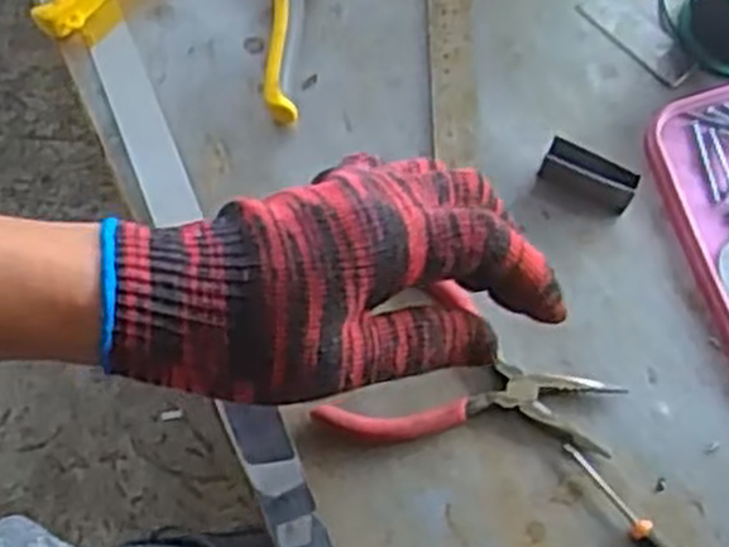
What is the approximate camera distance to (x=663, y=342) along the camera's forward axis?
52.7cm

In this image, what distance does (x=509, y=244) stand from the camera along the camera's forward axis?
1.186ft

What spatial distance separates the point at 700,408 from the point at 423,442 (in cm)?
14.6

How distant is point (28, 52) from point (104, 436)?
571mm

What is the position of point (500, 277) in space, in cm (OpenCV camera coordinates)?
(5.0, 0.1, 36.6)

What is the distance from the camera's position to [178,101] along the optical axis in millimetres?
582

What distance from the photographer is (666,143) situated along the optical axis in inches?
22.04

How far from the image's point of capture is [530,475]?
50.2 centimetres

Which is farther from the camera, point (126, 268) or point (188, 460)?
point (188, 460)

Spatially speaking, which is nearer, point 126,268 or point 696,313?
point 126,268

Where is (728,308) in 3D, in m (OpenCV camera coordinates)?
(0.196, 0.019, 0.527)

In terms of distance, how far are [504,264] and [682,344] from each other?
0.677ft

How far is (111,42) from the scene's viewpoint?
1.957 ft

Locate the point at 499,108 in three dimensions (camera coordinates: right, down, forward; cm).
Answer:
(7.8, -9.5, 56.8)

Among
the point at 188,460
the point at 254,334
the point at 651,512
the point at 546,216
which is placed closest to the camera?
the point at 254,334

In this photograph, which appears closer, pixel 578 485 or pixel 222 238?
pixel 222 238

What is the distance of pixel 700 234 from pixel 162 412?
87.3 centimetres

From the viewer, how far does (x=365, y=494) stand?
49.8 centimetres

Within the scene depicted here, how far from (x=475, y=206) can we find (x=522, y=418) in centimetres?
17.5

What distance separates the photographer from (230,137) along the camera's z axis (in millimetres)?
572

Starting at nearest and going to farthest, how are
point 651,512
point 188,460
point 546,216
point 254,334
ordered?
1. point 254,334
2. point 651,512
3. point 546,216
4. point 188,460

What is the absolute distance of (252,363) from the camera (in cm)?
34.3

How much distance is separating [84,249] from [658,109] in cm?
35.7
